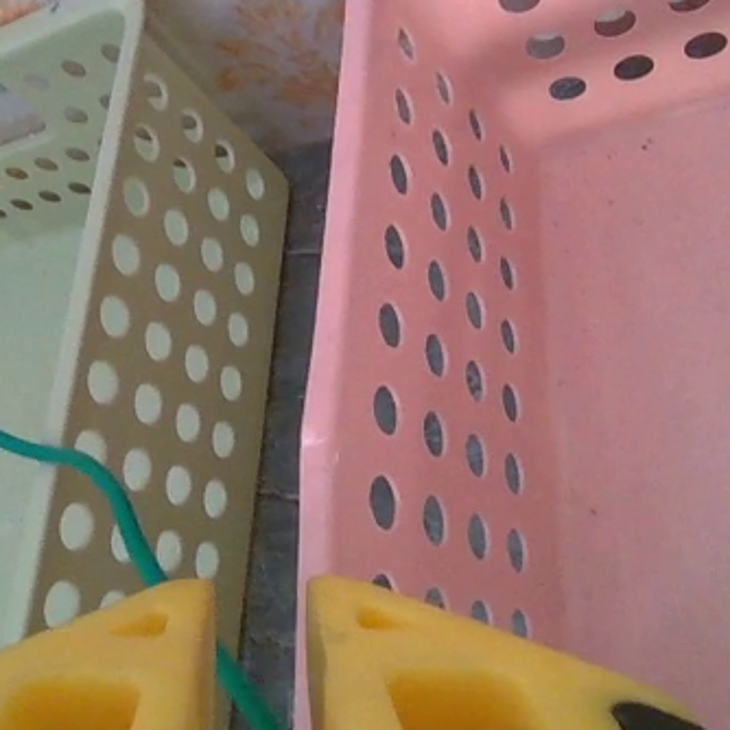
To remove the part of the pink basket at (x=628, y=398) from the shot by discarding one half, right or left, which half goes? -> right
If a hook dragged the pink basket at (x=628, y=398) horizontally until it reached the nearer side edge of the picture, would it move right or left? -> right
